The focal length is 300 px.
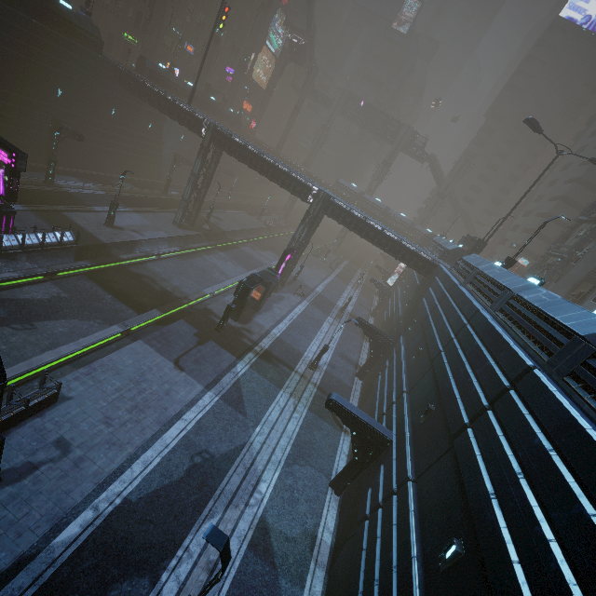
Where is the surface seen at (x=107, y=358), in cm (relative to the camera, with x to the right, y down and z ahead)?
(-1025, 323, 1605)

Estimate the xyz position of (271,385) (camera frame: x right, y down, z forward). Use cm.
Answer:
(-185, 607, 2078)

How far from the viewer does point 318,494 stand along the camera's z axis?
615 inches

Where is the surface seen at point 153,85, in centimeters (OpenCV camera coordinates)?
(-1505, -2211, 3097)

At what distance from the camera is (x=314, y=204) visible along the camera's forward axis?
97.5 feet

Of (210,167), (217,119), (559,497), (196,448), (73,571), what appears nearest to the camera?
(559,497)

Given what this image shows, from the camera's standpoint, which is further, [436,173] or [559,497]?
[436,173]

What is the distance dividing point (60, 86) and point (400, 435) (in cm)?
4138

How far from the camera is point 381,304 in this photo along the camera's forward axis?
43000 mm

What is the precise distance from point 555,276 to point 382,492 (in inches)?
1311

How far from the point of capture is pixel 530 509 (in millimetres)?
6465

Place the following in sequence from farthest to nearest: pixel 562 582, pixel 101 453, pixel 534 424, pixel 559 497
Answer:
1. pixel 101 453
2. pixel 534 424
3. pixel 559 497
4. pixel 562 582

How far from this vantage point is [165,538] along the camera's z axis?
11.0 meters

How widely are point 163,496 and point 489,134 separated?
92.9 meters

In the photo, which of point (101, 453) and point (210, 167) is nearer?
point (101, 453)

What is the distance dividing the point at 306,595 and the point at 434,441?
7.88 m

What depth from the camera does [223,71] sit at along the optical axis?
58156 millimetres

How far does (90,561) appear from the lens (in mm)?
9602

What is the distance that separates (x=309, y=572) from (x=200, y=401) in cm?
923

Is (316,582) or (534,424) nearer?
(534,424)

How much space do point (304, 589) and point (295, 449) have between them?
6.11m

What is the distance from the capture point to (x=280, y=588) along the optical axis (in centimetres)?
1152

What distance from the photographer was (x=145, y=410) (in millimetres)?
14703
